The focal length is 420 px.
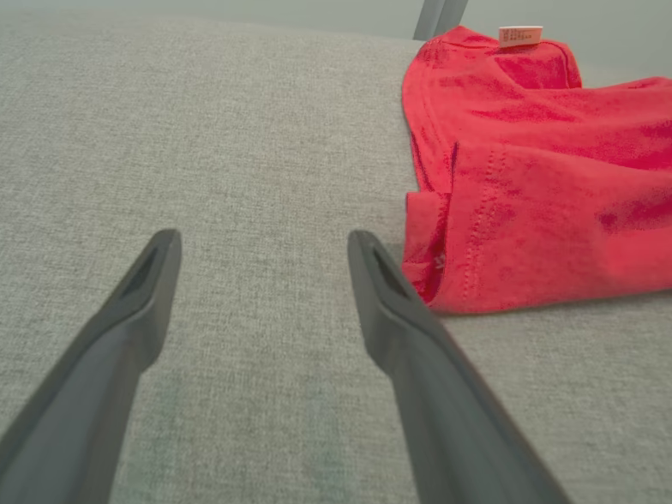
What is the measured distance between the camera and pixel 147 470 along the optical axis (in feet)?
0.386

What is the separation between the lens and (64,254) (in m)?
0.150

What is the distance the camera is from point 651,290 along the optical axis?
19.0 cm

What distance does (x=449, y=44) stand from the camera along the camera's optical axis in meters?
0.292

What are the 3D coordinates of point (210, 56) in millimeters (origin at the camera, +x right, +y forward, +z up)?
(-87, 281, 140)

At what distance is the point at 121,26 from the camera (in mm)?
293

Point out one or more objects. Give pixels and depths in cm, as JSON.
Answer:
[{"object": "label", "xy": [519, 34], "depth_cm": 29.2}]

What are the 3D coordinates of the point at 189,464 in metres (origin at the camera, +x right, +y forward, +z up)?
(-0.042, 0.121, -0.063)

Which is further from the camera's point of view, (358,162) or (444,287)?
(358,162)

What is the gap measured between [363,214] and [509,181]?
0.059 m

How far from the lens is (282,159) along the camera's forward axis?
21.2 centimetres

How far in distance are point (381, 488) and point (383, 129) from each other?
181mm

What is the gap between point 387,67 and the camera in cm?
30.8

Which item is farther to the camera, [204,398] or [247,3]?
[247,3]

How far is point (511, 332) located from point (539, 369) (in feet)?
0.049

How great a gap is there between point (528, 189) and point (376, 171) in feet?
0.237

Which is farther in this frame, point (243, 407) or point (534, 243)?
point (534, 243)

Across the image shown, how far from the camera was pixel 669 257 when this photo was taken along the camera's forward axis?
0.187 m
